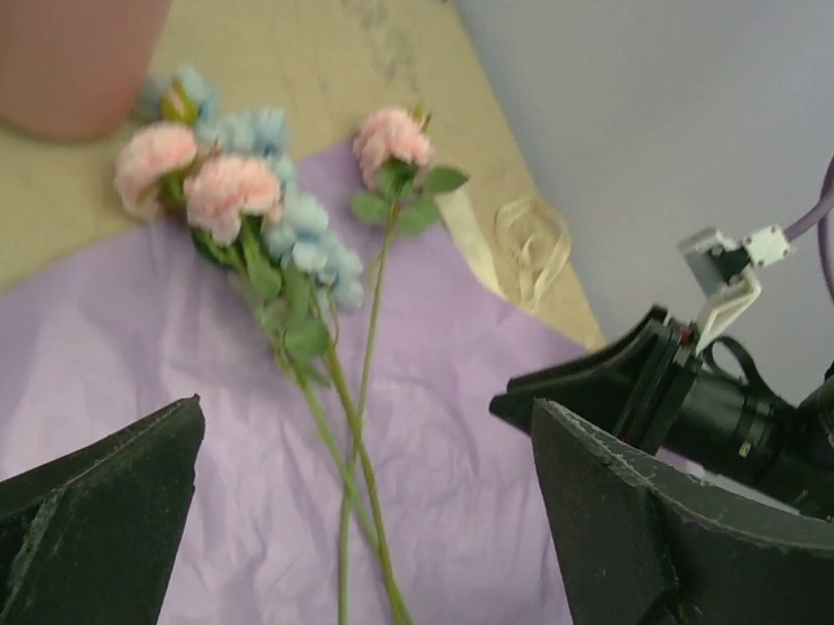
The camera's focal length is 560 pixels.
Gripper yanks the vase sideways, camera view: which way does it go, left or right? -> Right.
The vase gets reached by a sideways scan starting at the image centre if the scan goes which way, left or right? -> Left.
